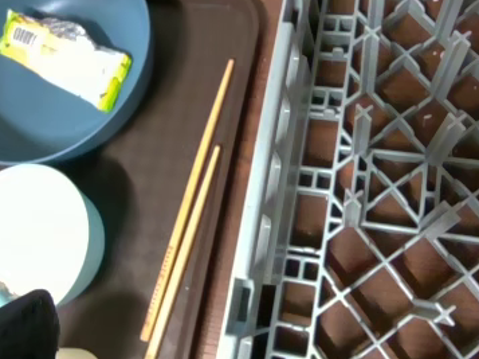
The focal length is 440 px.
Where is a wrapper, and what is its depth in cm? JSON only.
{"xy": [65, 57], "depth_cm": 38.1}
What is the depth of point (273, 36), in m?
0.388
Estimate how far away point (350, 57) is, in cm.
35.0
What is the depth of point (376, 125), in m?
0.338
